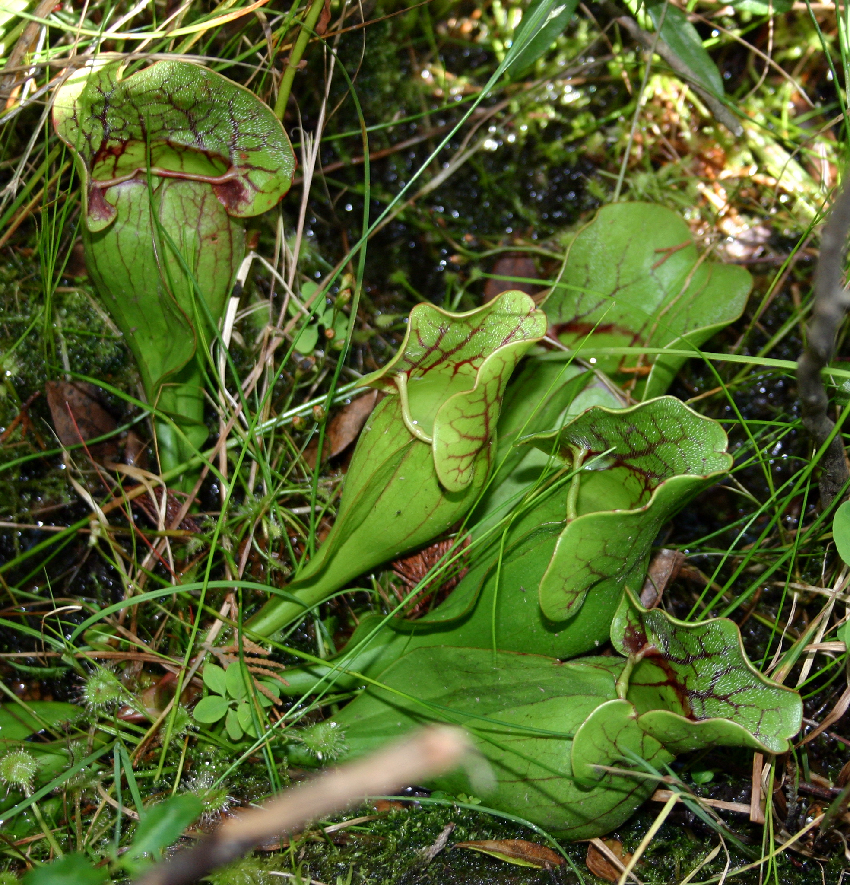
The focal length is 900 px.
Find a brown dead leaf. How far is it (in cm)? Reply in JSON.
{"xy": [515, 852], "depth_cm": 27.4}
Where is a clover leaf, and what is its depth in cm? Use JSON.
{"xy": [231, 700], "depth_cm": 28.9}
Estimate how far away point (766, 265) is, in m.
0.368
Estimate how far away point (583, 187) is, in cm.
38.1
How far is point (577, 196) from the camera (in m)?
0.381
